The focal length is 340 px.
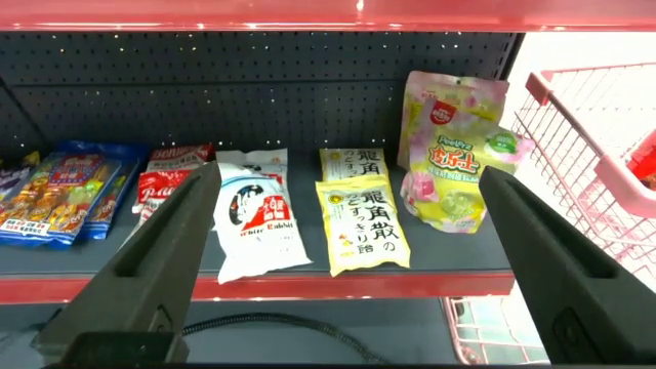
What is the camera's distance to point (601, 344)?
7.2cm

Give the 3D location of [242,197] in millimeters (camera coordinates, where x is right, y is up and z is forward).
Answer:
(-128, -9, 510)

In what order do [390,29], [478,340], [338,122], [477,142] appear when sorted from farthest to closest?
[478,340] > [338,122] > [477,142] > [390,29]

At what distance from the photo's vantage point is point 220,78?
1.829 feet

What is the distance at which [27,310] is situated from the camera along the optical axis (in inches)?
31.51

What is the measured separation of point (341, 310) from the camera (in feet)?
2.637

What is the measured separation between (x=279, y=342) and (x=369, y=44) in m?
0.637

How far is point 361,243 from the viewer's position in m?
0.502

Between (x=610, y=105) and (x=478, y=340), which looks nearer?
(x=610, y=105)

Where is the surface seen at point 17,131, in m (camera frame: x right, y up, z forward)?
(-0.574, 0.111, 0.622)

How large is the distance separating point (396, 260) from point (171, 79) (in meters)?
0.464

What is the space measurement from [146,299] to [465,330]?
857 millimetres

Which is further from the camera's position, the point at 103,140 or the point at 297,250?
the point at 103,140

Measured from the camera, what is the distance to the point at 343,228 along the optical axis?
521 mm

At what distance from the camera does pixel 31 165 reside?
24.68 inches

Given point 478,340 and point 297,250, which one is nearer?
point 297,250

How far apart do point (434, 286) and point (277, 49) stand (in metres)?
0.434

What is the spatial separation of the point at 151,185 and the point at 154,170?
54mm

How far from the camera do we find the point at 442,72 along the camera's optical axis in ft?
1.830

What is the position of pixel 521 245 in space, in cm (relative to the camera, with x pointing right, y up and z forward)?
(6.0, -1.7, 10.4)

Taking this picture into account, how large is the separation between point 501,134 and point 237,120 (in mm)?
436

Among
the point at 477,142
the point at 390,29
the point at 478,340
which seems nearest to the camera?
the point at 390,29

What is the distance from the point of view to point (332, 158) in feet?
2.082
